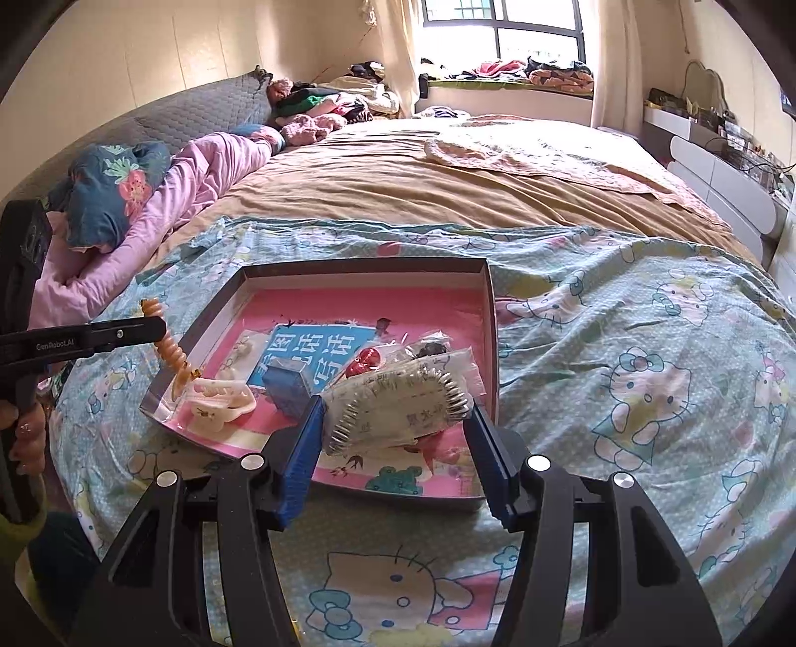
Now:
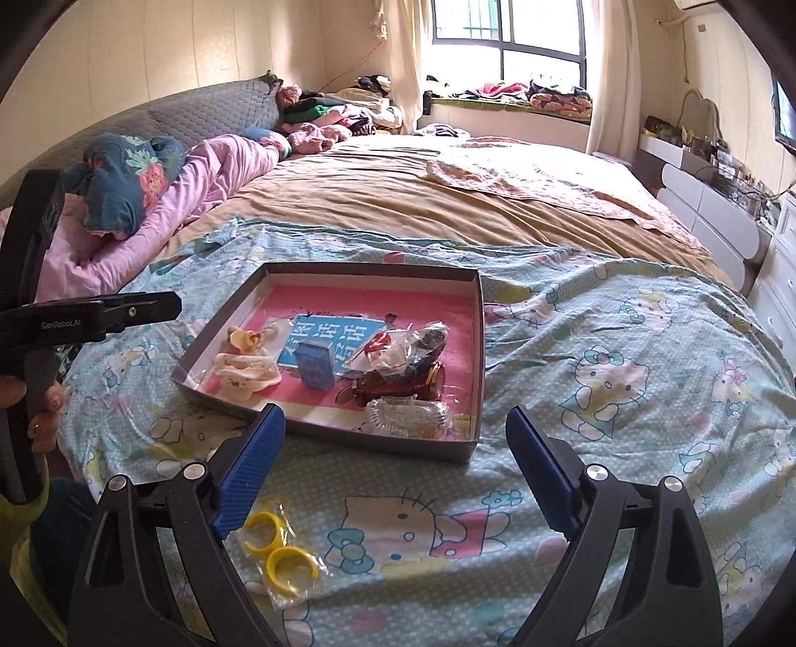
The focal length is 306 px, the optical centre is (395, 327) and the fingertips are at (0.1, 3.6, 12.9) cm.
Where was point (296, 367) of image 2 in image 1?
[268, 393]
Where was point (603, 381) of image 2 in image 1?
[642, 394]
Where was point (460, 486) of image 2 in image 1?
[468, 543]
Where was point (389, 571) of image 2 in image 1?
[379, 639]
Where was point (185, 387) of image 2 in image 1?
[153, 419]
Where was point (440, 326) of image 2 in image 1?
[439, 337]
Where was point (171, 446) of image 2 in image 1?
[147, 483]
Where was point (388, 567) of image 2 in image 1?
[379, 635]
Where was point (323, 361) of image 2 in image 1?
[295, 388]
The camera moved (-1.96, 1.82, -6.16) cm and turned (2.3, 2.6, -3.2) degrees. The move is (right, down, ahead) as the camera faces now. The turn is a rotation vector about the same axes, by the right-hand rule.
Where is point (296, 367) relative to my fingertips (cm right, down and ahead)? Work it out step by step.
In image 1: (268, 393)
Lens distortion: too large to triangulate
Estimated depth ≈ 30.8 cm
Right of the camera ≈ -10.4 cm
Down from the camera ≈ 4.2 cm
Offset = (right, down, depth) − fingertips = (-10.4, 4.2, 30.8) − (0.1, 3.6, 12.9) = (-10.5, 0.6, 17.9) cm
If I closed now, would that point be between the fingertips? no
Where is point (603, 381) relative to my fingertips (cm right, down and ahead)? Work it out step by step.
In image 1: (642, 394)
Lens distortion: too large to triangulate
Estimated depth ≈ 25.1 cm
Right of the camera ≈ 20.8 cm
Down from the camera ≈ 5.4 cm
Offset = (right, down, depth) − fingertips = (20.8, 5.4, 25.1) − (0.1, 3.6, 12.9) = (20.7, 1.8, 12.2) cm
If I closed now, would that point be between the fingertips? no
